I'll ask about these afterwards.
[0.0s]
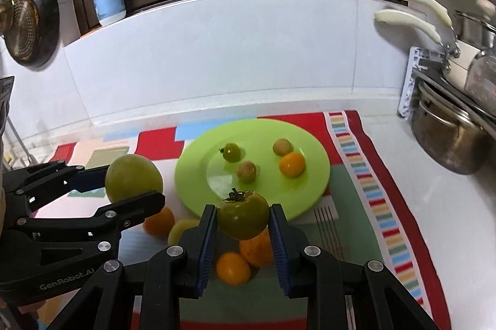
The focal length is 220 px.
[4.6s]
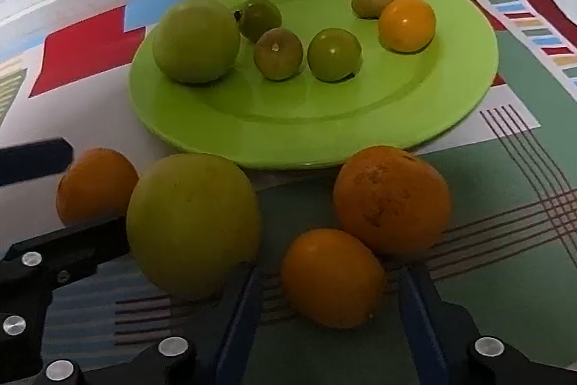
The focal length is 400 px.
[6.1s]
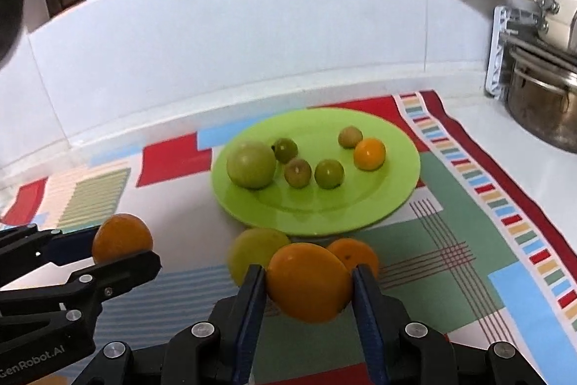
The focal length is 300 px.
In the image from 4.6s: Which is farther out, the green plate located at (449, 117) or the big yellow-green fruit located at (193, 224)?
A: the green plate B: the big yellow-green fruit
A: the green plate
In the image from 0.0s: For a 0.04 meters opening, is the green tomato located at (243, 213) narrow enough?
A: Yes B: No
A: Yes
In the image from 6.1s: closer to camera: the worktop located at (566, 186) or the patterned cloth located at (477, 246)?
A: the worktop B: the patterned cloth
B: the patterned cloth
